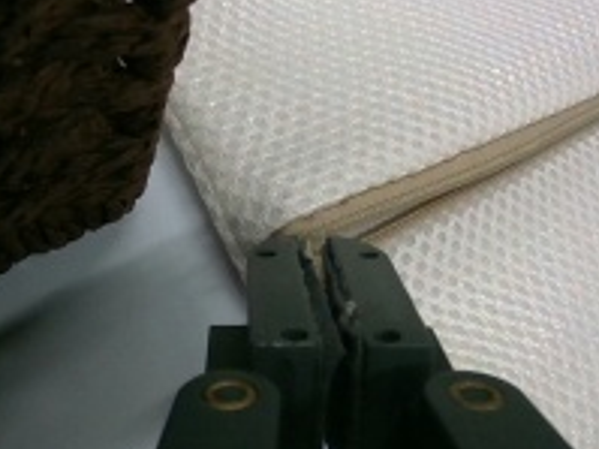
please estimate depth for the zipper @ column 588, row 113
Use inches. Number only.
7.5
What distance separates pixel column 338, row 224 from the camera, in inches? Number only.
5.0
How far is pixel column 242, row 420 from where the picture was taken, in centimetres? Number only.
6.6
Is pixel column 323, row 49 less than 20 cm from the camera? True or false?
true
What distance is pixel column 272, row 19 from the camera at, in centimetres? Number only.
16.3
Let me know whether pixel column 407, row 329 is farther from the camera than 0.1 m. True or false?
false
